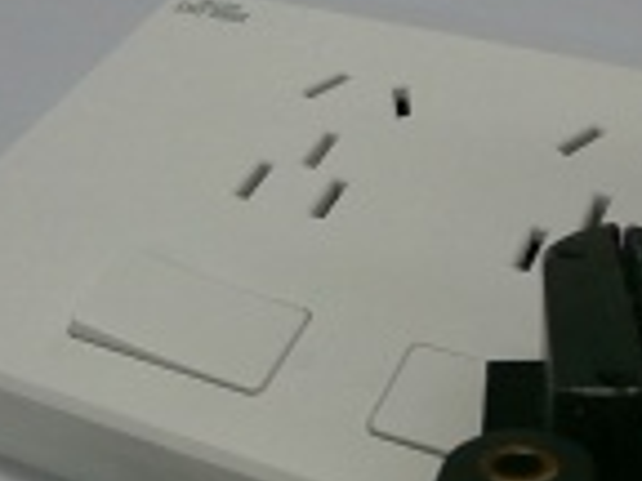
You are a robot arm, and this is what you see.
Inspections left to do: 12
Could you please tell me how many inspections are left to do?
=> 12 inspections
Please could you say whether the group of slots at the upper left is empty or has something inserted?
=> Empty
Ranking the spot at pixel (33, 11) and the power strip at (269, 251) by distance from the camera, which comes out farther?
=> I'd go with the spot at pixel (33, 11).
closer to camera: the spot at pixel (28, 95) or the spot at pixel (216, 269)?
=> The spot at pixel (216, 269) is closest.
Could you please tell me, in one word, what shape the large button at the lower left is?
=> Rectangle
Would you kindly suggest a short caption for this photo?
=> White switched socket by a black gripper
i need the depth for the spot at pixel (314, 144)
No need to be exact.
=> Estimated at 15 cm.
If I'm looking through this camera, how far away is the spot at pixel (283, 322)? No need to be exact.
=> Looks like 13 cm.
